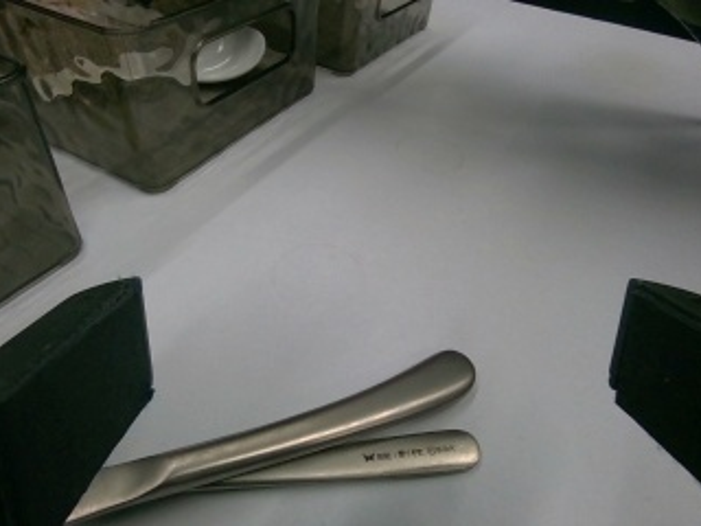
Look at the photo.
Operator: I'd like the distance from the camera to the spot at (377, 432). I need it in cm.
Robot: 15.6
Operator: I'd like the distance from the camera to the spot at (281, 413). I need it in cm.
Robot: 15.9
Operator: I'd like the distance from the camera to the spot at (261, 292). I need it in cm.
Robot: 19.4
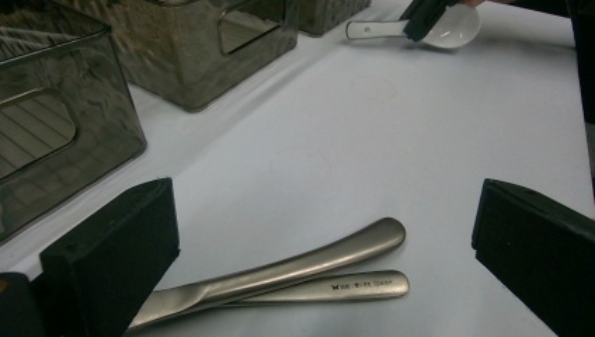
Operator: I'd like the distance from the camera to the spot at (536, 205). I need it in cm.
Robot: 7.0
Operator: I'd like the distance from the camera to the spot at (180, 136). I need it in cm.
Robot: 20.8
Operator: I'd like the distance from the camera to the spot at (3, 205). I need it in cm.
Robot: 13.9
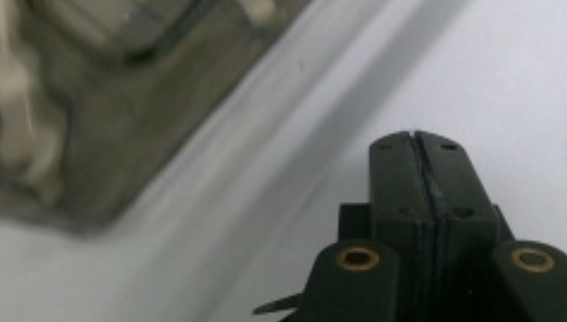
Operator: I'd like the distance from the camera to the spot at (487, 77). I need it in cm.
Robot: 11.5
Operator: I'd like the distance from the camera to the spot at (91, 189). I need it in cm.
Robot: 11.1
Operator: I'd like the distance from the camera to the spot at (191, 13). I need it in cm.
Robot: 9.8
